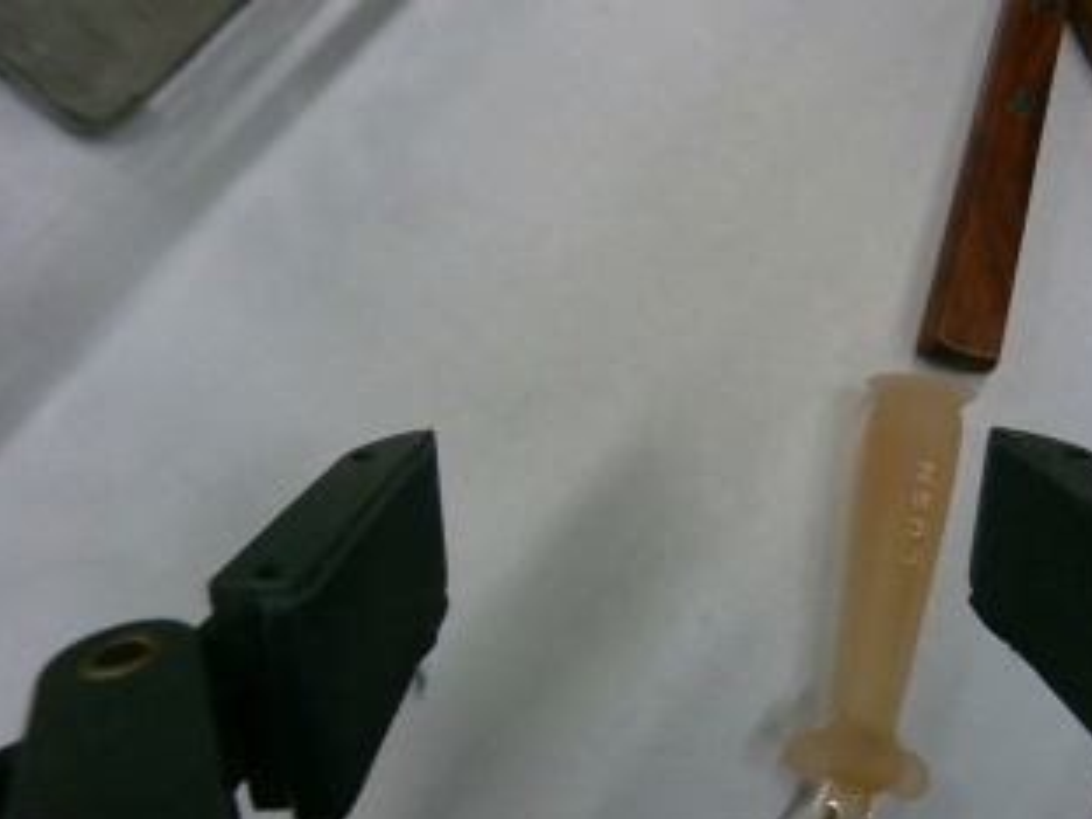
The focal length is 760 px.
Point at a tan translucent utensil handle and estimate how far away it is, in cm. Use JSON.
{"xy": [848, 754], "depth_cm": 14.1}
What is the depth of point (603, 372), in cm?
15.8
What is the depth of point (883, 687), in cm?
14.3
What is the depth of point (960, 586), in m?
0.157
